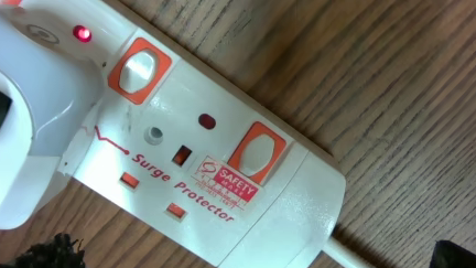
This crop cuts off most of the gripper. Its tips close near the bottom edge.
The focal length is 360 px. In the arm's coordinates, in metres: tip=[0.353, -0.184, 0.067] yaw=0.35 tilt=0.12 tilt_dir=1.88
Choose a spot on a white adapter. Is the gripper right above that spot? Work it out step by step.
White adapter: pixel (2, 50)
Going straight down, the gripper lands at: (258, 178)
Error right in the image ≈ -0.069 m
Error up in the image ≈ 0.052 m
Image right, in the arm's axes = (cos(yaw), sin(yaw)) = (cos(0.35), sin(0.35)) = (0.939, 0.343)
Image up, in the arm's axes = (-sin(yaw), cos(yaw)) = (-0.343, 0.939)
Move = error right × image right + error up × image up = -0.069 × (0.939, 0.343) + 0.052 × (-0.343, 0.939) = (-0.083, 0.025) m
Target = tip + move = (0.353, -0.184) + (-0.083, 0.025) = (0.270, -0.159) m
Distance to move = √((-0.083)² + 0.025²) = 0.087 m
Lined up (within 0.02 m)? 0.087 ≥ 0.02, so no
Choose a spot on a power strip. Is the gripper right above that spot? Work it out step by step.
Power strip: pixel (198, 161)
Going straight down, the gripper lands at: (258, 178)
Error right in the image ≈ -0.023 m
Error up in the image ≈ 0.007 m
Image right, in the arm's axes = (cos(yaw), sin(yaw)) = (cos(0.35), sin(0.35)) = (0.939, 0.343)
Image up, in the arm's axes = (-sin(yaw), cos(yaw)) = (-0.343, 0.939)
Move = error right × image right + error up × image up = -0.023 × (0.939, 0.343) + 0.007 × (-0.343, 0.939) = (-0.024, -0.001) m
Target = tip + move = (0.353, -0.184) + (-0.024, -0.001) = (0.329, -0.185) m
Distance to move = √((-0.024)² + (-0.001)²) = 0.024 m
Lined up (within 0.02 m)? 0.024 ≥ 0.02, so no
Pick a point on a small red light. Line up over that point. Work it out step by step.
Small red light: pixel (80, 32)
Going straight down, the gripper lands at: (258, 178)
Error right in the image ≈ -0.063 m
Error up in the image ≈ 0.055 m
Image right, in the arm's axes = (cos(yaw), sin(yaw)) = (cos(0.35), sin(0.35)) = (0.939, 0.343)
Image up, in the arm's axes = (-sin(yaw), cos(yaw)) = (-0.343, 0.939)
Move = error right × image right + error up × image up = -0.063 × (0.939, 0.343) + 0.055 × (-0.343, 0.939) = (-0.078, 0.030) m
Target = tip + move = (0.353, -0.184) + (-0.078, 0.030) = (0.275, -0.154) m
Distance to move = √((-0.078)² + 0.030²) = 0.084 m
Lined up before the move (within 0.02 m)? 0.084 ≥ 0.02, so no
